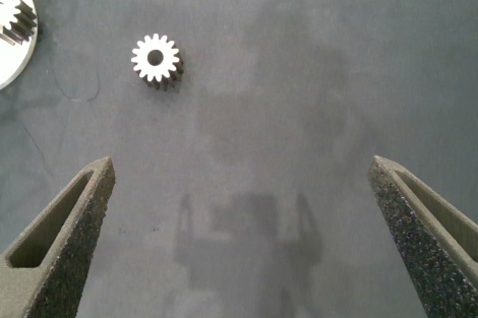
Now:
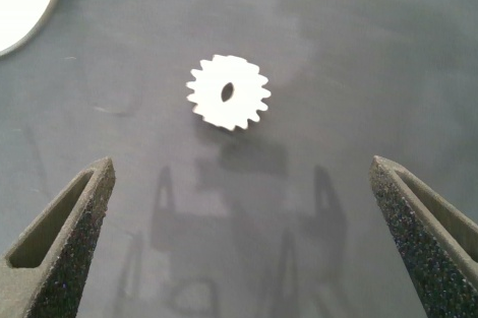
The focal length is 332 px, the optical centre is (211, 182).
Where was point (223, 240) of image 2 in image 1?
[185, 168]
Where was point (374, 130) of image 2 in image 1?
[268, 62]
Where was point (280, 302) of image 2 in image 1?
[239, 203]
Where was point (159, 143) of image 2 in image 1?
[122, 112]
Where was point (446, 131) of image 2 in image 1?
[317, 49]
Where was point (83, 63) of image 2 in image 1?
[58, 72]
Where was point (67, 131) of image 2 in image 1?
[55, 122]
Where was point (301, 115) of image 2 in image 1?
[216, 65]
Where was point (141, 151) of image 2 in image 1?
[111, 121]
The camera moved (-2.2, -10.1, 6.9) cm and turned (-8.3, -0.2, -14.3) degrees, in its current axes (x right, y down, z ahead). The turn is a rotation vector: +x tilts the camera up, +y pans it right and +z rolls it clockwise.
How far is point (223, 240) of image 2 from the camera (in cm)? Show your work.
Match in image 1: (185, 168)
Lens distortion: small
Corrected for the turn = (185, 168) rotated by (8.3, 0.2, 14.3) degrees = (196, 114)
Parallax in y = 114 − 240 = -126 px
Pixels from centre = 114 − 182 = -68 px
Depth = (focal length × move down − pixels from centre × move ahead) ÷ parallax = (332 × (-10.1) − (-68) × 6.9) ÷ (-126) = (-3353.2 − (-469.2)) ÷ (-126) = -2884 ÷ (-126) = 22.9 cm
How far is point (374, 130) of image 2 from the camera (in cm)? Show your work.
Match in image 1: (268, 62)
Lens distortion: small
Corrected for the turn = (268, 62) rotated by (8.3, 0.2, 14.3) degrees = (309, 24)
Parallax in y = 24 − 130 = -106 px
Pixels from centre = 24 − 182 = -158 px
Depth = (focal length × move down − pixels from centre × move ahead) ÷ parallax = (332 × (-10.1) − (-158) × 6.9) ÷ (-106) = (-3353.2 − (-1090.2)) ÷ (-106) = -2263 ÷ (-106) = 21.3 cm
